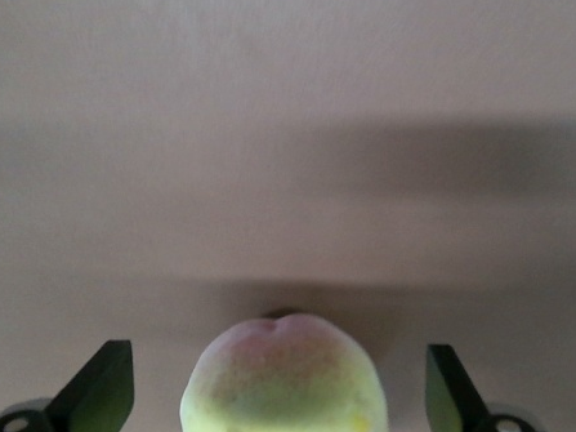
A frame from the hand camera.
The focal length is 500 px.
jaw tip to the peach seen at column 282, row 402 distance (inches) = 0.7
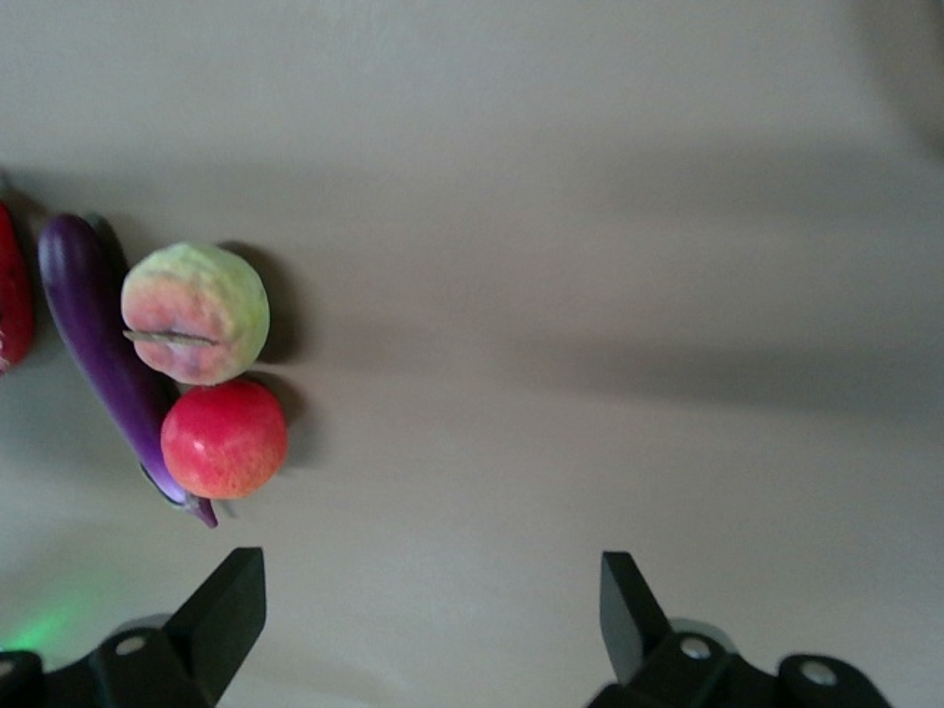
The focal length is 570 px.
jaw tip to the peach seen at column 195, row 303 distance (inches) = 8.5
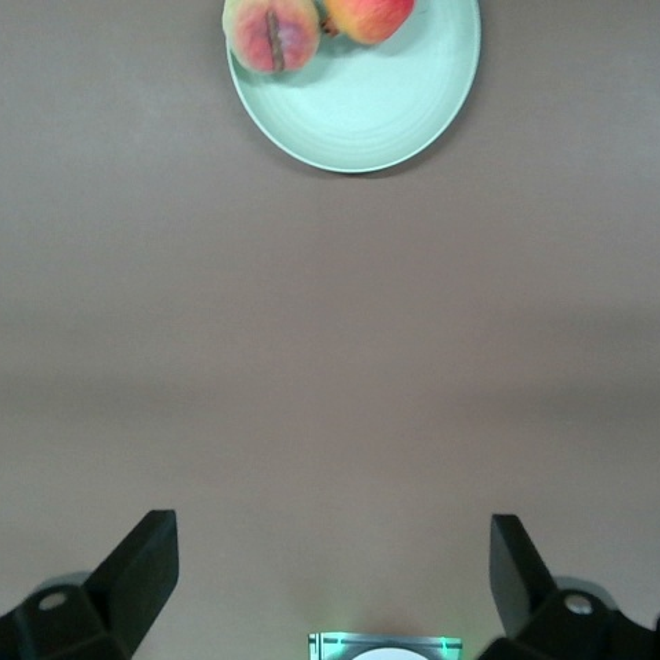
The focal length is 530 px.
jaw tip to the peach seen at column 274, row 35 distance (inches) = 16.5
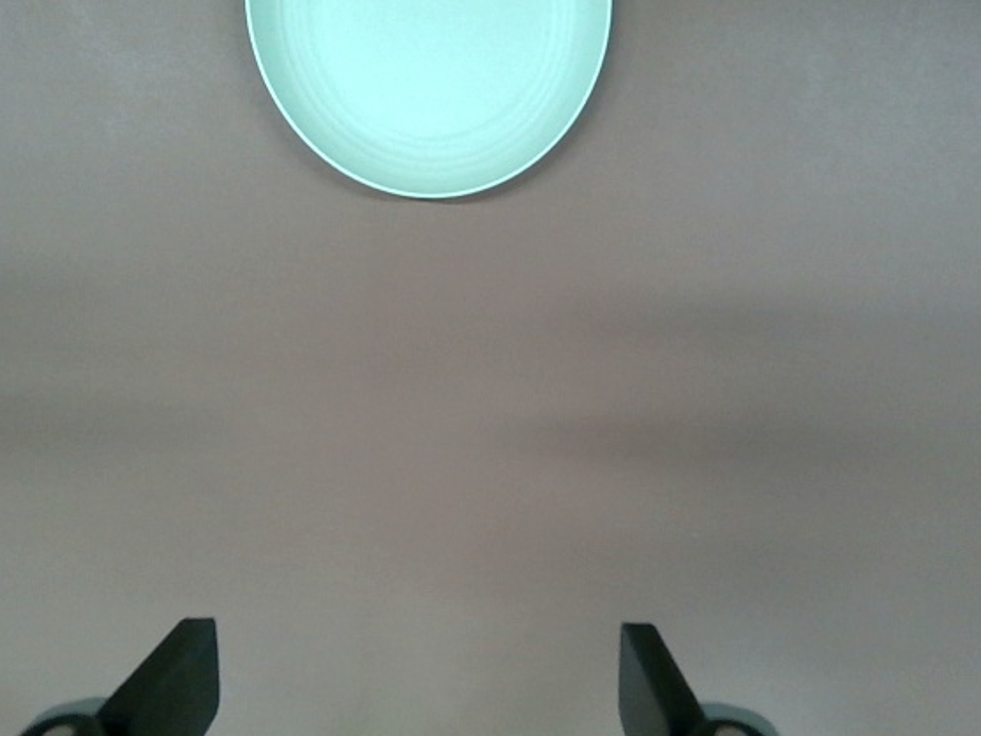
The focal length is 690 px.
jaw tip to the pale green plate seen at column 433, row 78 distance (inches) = 15.3
